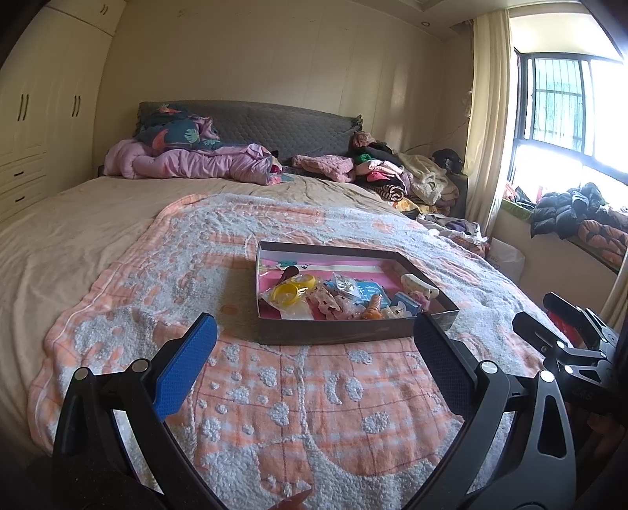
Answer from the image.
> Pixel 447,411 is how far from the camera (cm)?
That's 19.8 centimetres.
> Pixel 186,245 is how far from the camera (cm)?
That's 46.1 centimetres.
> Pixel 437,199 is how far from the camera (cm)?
That's 174.5 centimetres.
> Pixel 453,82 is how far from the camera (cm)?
That's 179.1 centimetres.
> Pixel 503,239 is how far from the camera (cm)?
That's 148.3 centimetres.
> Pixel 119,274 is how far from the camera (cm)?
That's 31.4 centimetres.
